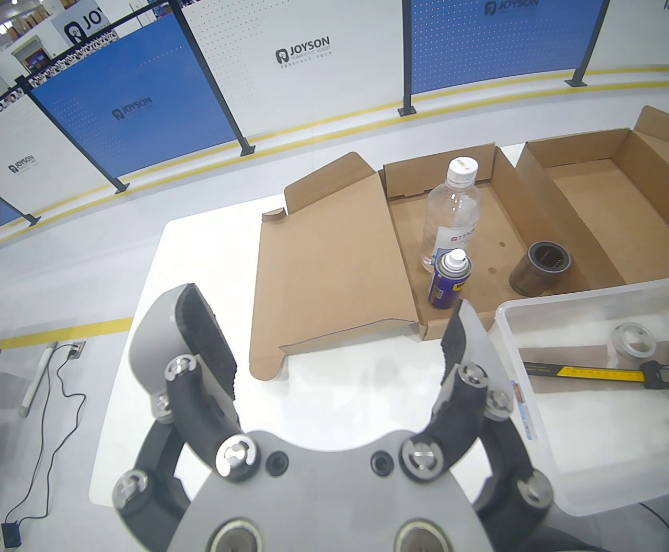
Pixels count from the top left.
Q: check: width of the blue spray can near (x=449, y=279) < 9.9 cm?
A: yep
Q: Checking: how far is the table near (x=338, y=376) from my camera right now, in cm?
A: 36.7 cm
